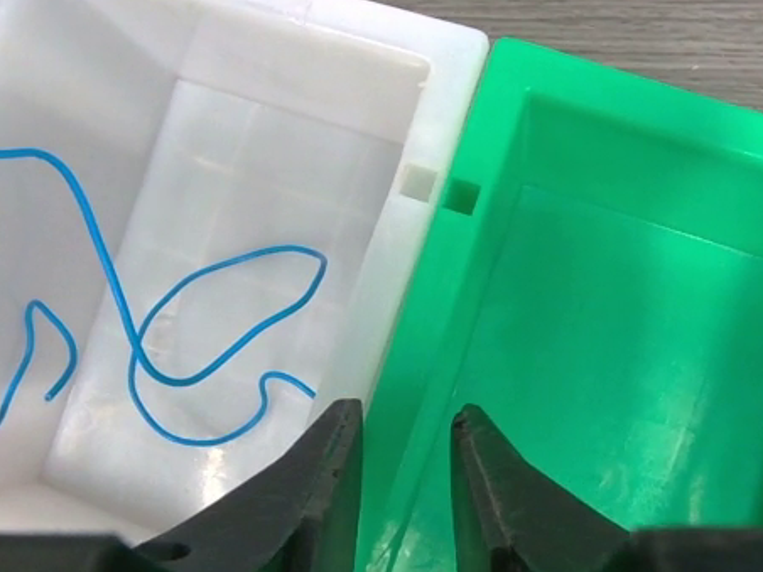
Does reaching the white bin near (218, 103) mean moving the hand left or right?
Left

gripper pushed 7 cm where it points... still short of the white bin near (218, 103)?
Yes

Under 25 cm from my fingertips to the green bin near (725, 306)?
Yes

